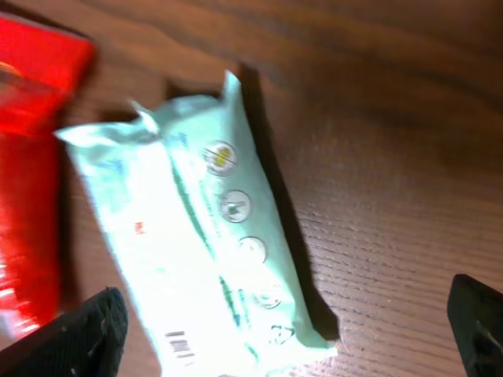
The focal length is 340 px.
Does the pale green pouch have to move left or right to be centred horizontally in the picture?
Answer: right
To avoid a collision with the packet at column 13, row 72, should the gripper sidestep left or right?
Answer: right
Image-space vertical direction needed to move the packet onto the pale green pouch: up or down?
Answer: down
